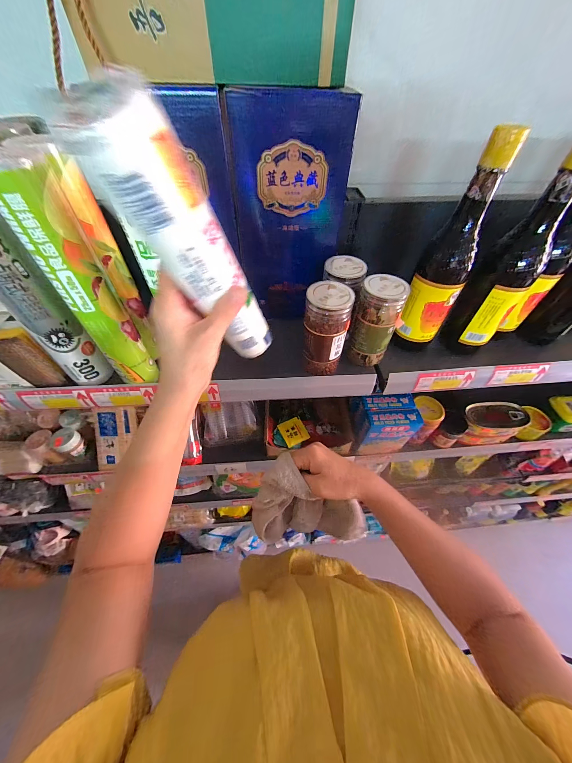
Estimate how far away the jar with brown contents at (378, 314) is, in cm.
36.8
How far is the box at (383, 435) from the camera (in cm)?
56.0
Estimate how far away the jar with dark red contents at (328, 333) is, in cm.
35.4
